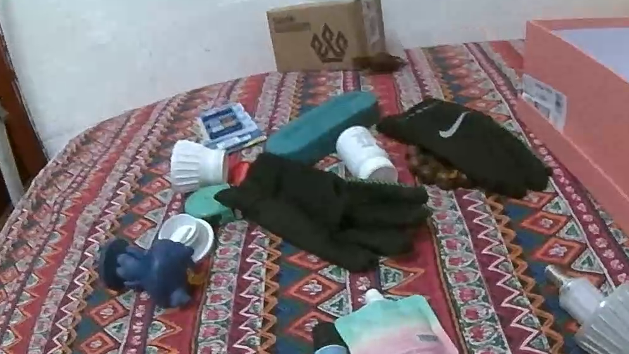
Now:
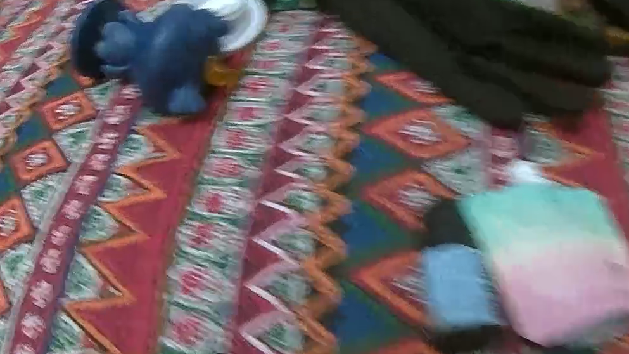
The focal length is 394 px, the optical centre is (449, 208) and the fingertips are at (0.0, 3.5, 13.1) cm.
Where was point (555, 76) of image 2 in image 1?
[390, 228]
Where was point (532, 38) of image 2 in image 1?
[374, 206]
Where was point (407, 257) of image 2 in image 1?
out of view
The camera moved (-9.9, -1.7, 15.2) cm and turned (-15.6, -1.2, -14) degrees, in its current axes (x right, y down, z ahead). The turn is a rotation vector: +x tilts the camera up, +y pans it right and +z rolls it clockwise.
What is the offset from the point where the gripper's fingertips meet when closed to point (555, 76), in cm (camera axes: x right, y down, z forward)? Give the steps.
Match in image 1: (390, 228)
Lens distortion: small
With the camera's turn undone = (390, 228) rotated by (15.6, 1.2, 14) degrees = (407, 106)
Parallax in x = 407 - 555 = -148 px
Pixels from centre = 407 - 449 = -42 px
Depth = (focal length · move right - pixels from centre · move ahead) / parallax = (394 · (-9.9) - (-42) · 15.2) / (-148) = (-3900.6 - (-638.4)) / (-148) = -3262.2 / (-148) = 22.0 cm
Right of the camera ≈ 6.4 cm
Down from the camera ≈ -7.9 cm
Offset = (right, down, depth) - fingertips = (6.4, -7.9, 22.0) - (0.0, 3.5, 13.1) = (6.4, -11.4, 8.9) cm
If I closed now, would that point be between the fingertips? no
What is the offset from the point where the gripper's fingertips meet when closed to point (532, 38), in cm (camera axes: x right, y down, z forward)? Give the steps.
Match in image 1: (374, 206)
Lens distortion: large, but it mostly cancels out here
With the camera's turn undone = (374, 206) rotated by (15.6, 1.2, 14) degrees = (396, 79)
Parallax in x = 396 - 532 = -136 px
Pixels from centre = 396 - 449 = -53 px
Depth = (focal length · move right - pixels from centre · move ahead) / parallax = (394 · (-9.9) - (-53) · 15.2) / (-136) = (-3900.6 - (-805.6)) / (-136) = -3095 / (-136) = 22.8 cm
Right of the camera ≈ 5.2 cm
Down from the camera ≈ -10.7 cm
Offset = (right, down, depth) - fingertips = (5.2, -10.7, 22.8) - (0.0, 3.5, 13.1) = (5.2, -14.2, 9.7) cm
If I closed now, would that point be between the fingertips? no
